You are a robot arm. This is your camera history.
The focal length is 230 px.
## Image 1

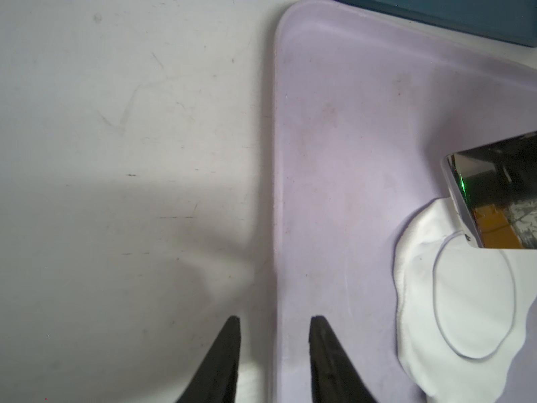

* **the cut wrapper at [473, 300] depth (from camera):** 15.2 cm
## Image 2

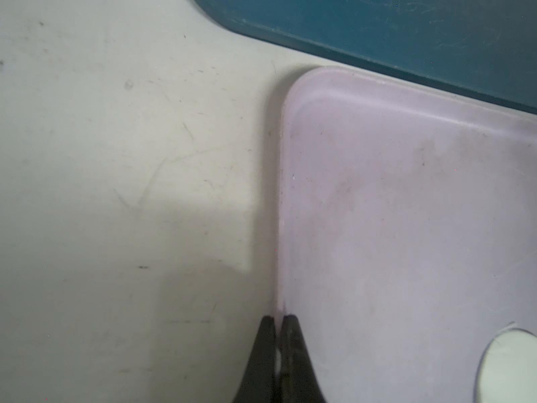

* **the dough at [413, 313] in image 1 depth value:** 13.8 cm
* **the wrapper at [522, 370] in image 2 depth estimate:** 12.3 cm
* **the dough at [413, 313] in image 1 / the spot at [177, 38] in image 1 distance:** 19.9 cm
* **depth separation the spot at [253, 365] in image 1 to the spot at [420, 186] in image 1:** 3.2 cm
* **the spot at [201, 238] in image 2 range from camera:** 9.8 cm
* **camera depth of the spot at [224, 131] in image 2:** 10.4 cm
